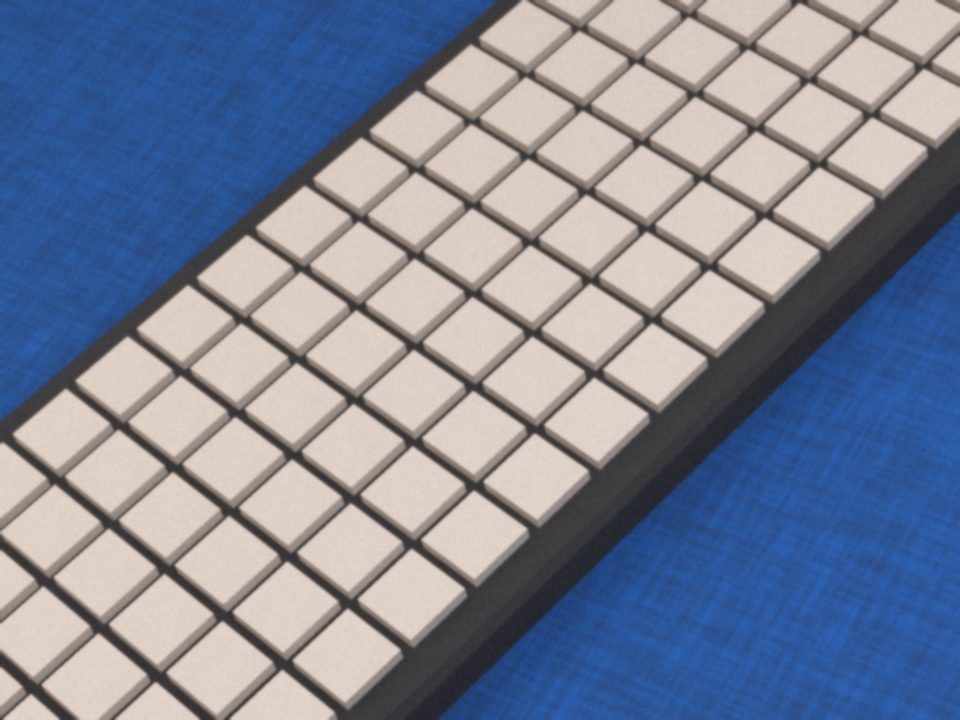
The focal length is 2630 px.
- If you measured straight from the spot at 471,31 to the spot at 515,634 with a ruler, what would you get?
A: 172 millimetres
B: 84 millimetres
- A
- Depth estimate for the spot at 304,676, please.
A: 1146 millimetres
B: 544 millimetres
- B
- Q: distance between the spot at 282,366 and the spot at 506,96?
A: 172 millimetres
B: 91 millimetres
- B
- please estimate depth for the spot at 938,437
A: 571 millimetres
B: 324 millimetres
C: 183 millimetres
D: 1008 millimetres
- A
- Depth reading at the spot at 506,96?
A: 152 millimetres
B: 393 millimetres
C: 244 millimetres
D: 633 millimetres
- D
- The spot at 515,634 — depth?
A: 195 millimetres
B: 275 millimetres
C: 390 millimetres
D: 552 millimetres
- D
- Find the depth of the spot at 585,49.
A: 1070 millimetres
B: 638 millimetres
- B
- What's the depth of the spot at 471,31 in this frame?
A: 653 millimetres
B: 1208 millimetres
- A
